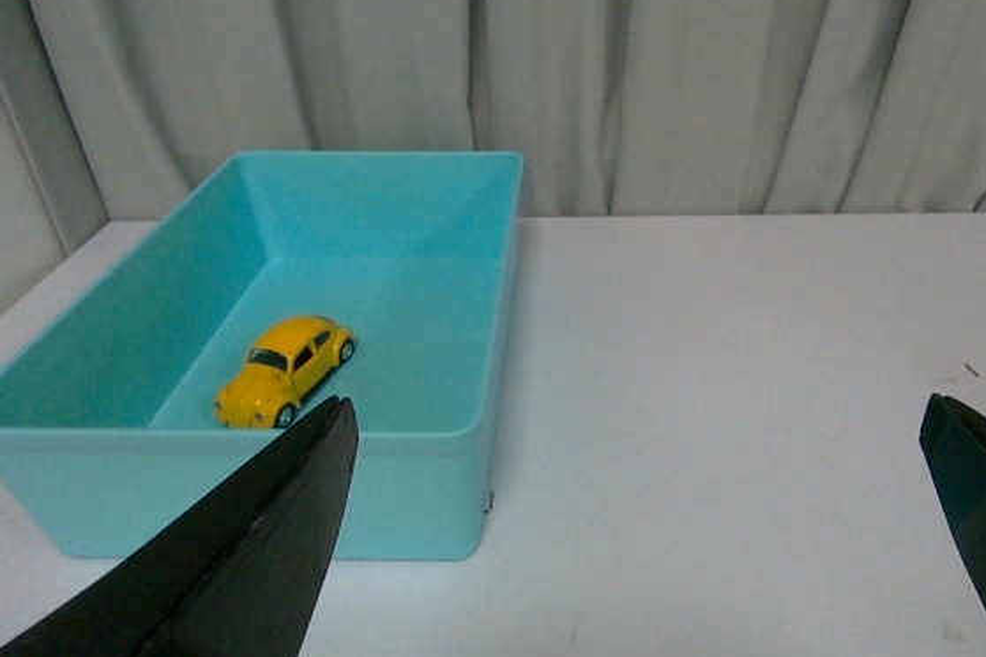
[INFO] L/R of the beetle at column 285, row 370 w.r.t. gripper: Left
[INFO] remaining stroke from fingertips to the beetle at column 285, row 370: 25.3 centimeters
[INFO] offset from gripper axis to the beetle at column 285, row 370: Left: 17.6 centimeters and down: 20.1 centimeters
